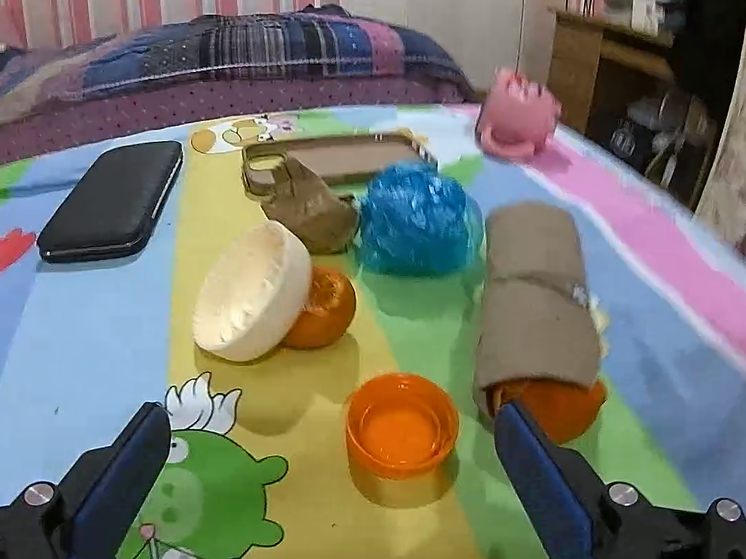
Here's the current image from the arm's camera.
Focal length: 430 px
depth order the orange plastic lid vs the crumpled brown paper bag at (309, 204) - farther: crumpled brown paper bag
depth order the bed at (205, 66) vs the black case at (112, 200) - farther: bed
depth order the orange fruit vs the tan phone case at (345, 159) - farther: tan phone case
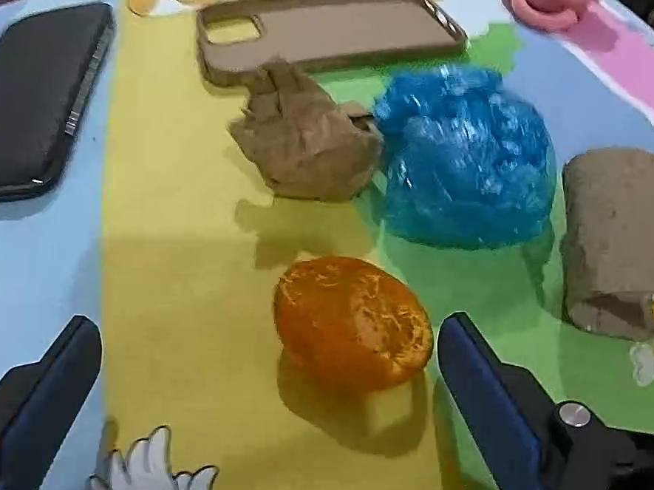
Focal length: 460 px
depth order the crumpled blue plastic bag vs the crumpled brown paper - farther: crumpled brown paper
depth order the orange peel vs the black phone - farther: black phone
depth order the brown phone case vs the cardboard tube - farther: brown phone case
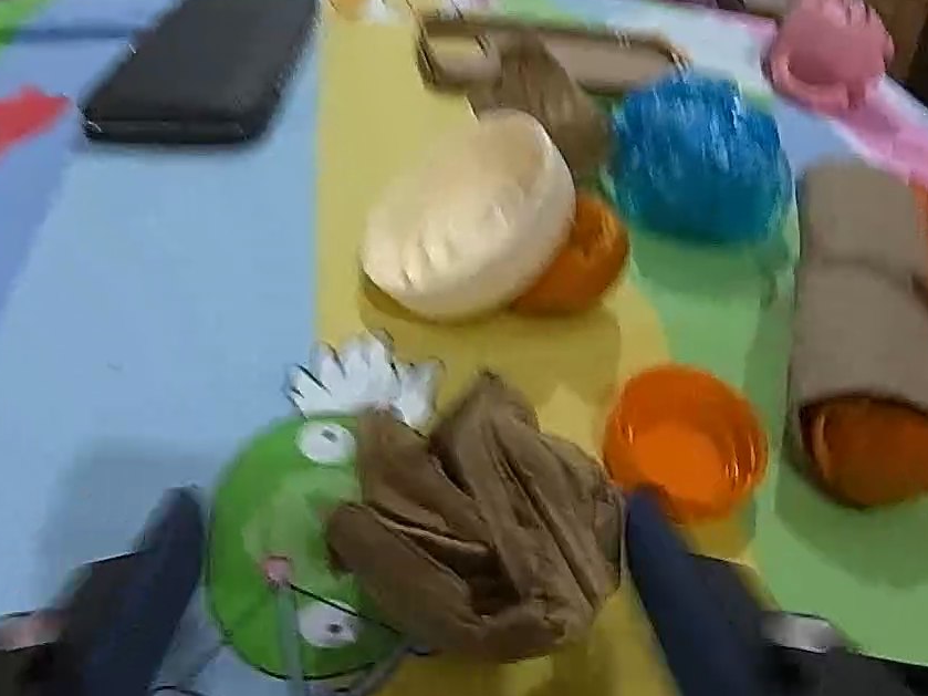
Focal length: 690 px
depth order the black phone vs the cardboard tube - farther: black phone
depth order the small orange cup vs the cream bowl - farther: cream bowl
